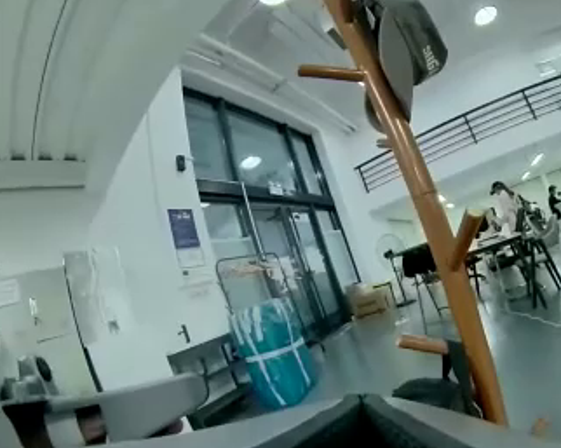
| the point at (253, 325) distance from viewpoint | 2.10 meters. |
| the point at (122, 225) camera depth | 2.54 meters. |
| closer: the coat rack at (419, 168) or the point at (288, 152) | The coat rack at (419, 168). |
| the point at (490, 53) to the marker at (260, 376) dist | Not in this picture. |
